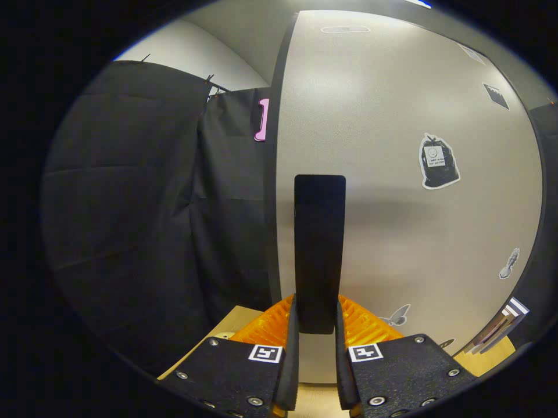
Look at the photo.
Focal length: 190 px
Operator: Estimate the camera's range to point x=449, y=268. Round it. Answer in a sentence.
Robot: Judging by eye, point x=449, y=268 is 12 centimetres from the camera.
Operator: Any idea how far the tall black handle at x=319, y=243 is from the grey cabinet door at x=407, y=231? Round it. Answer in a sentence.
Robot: Measured point to point, the tall black handle at x=319, y=243 and the grey cabinet door at x=407, y=231 are 8 centimetres apart.
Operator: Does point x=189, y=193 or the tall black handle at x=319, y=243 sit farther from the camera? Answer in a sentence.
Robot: Of point x=189, y=193 and the tall black handle at x=319, y=243, the more remote from the camera is point x=189, y=193.
